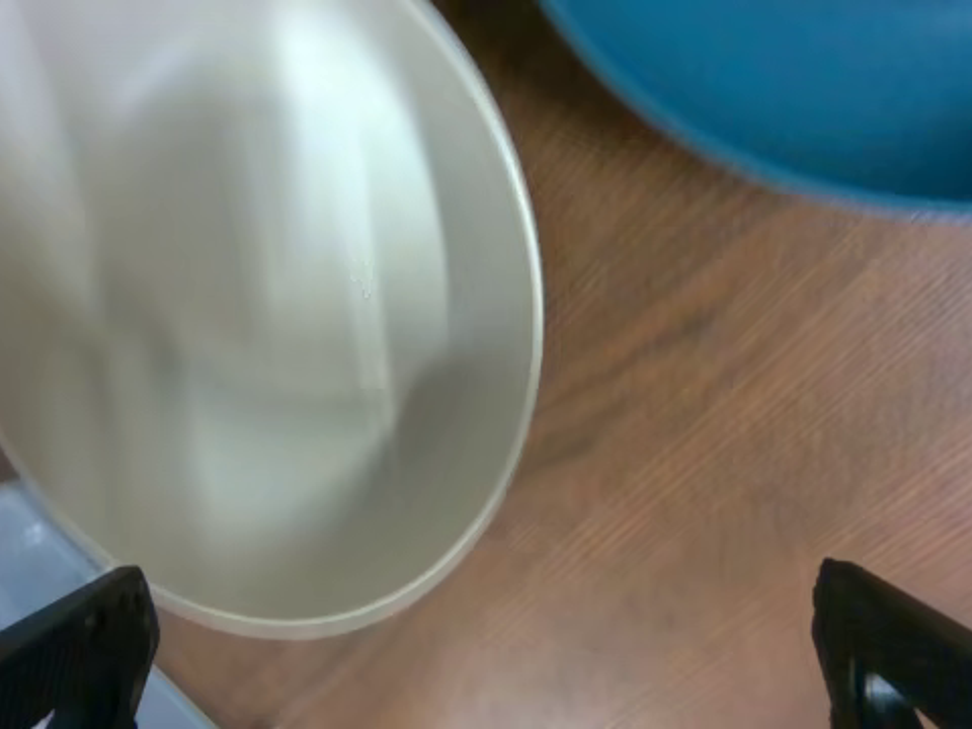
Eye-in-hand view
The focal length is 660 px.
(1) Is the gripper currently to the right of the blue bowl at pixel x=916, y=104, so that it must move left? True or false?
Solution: false
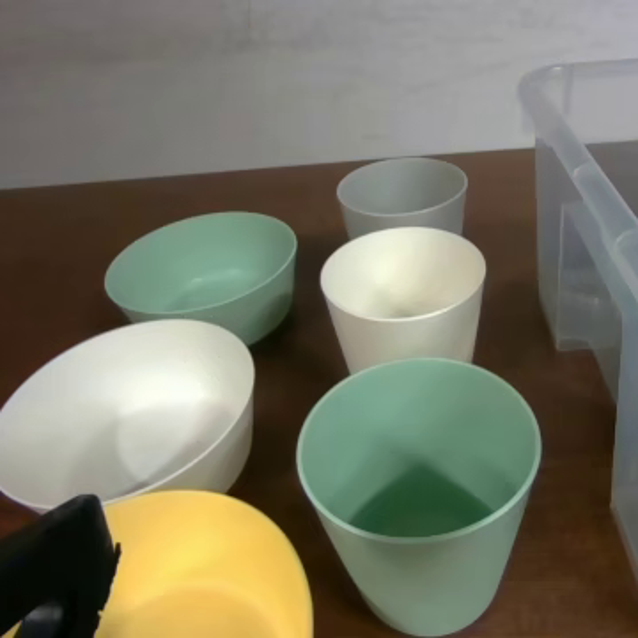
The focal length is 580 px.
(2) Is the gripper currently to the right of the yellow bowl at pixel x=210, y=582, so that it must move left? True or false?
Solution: true
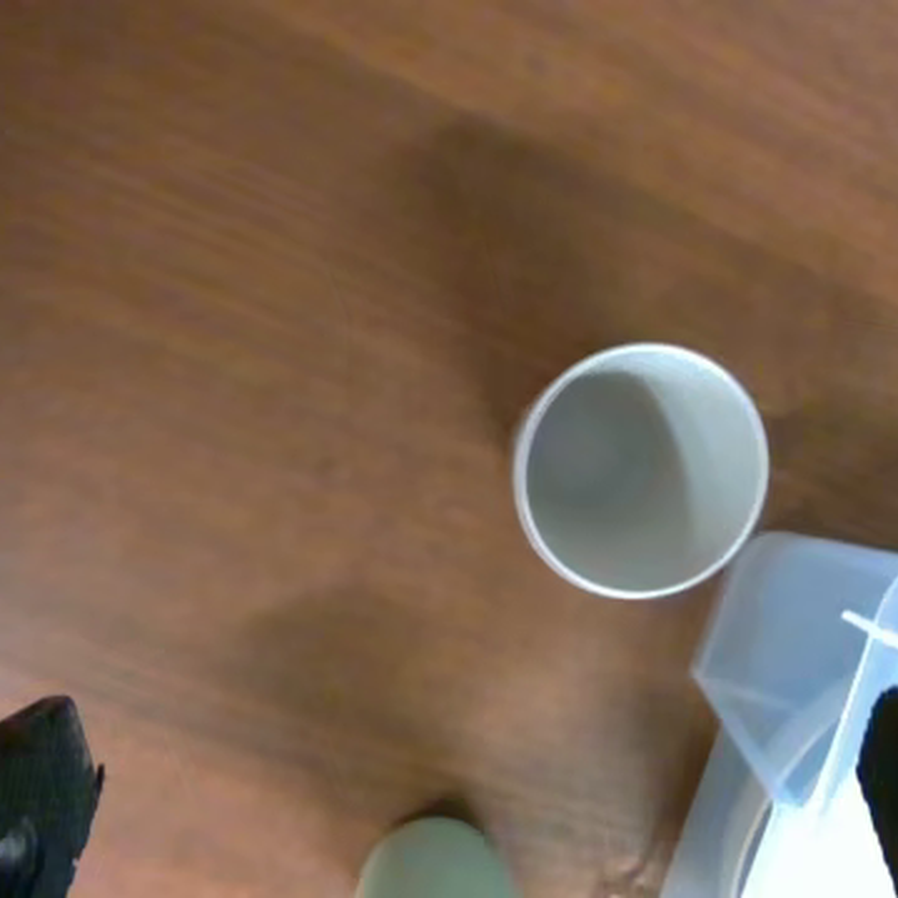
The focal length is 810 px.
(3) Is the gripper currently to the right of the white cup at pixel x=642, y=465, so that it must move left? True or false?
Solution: false
